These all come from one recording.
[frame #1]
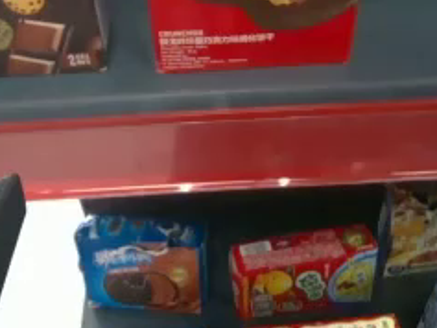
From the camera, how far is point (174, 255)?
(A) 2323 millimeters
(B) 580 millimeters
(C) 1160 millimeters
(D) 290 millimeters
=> B
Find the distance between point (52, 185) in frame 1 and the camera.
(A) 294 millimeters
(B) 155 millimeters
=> A
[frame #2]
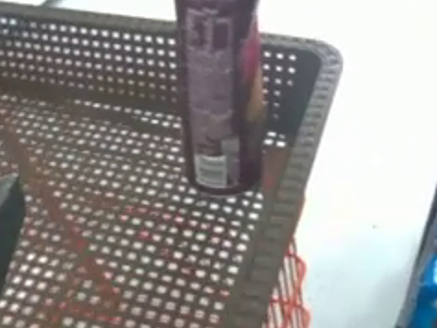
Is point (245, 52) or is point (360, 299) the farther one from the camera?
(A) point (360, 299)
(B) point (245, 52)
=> A
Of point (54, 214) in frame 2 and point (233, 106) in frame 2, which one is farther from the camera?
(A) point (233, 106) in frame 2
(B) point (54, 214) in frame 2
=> B
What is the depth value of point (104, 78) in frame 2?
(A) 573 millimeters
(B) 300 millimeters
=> A
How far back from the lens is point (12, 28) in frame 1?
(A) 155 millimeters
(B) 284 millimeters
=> B
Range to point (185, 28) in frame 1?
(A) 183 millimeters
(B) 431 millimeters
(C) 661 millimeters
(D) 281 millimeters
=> D
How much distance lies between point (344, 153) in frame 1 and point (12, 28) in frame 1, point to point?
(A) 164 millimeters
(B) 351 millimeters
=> A
